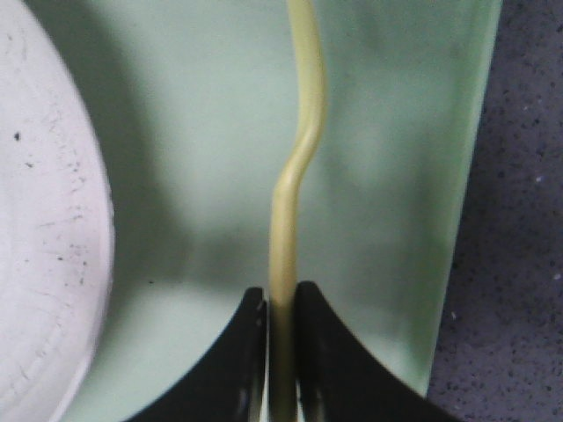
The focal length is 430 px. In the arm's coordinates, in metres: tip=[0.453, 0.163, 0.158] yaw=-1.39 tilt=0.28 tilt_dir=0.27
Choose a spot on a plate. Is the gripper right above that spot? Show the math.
Plate: pixel (55, 208)
Spot straight below the gripper: (291, 281)
Offset right in the image ~ -0.076 m
Offset up in the image ~ 0.028 m
Image right, in the arm's axes = (cos(yaw), sin(yaw)) = (cos(-1.39), sin(-1.39)) = (0.180, -0.984)
Image up, in the arm's axes = (-sin(yaw), cos(yaw)) = (0.984, 0.180)
Move = offset right * image right + offset up * image up = -0.076 * (0.180, -0.984) + 0.028 * (0.984, 0.180) = (0.014, 0.080) m
New position = tip + move = (0.453, 0.163) + (0.014, 0.080) = (0.467, 0.243) m
Distance to move = sqrt(0.014**2 + 0.080**2) = 0.081 m
Lined up (within 0.02 m)? 0.081 >= 0.02, so no
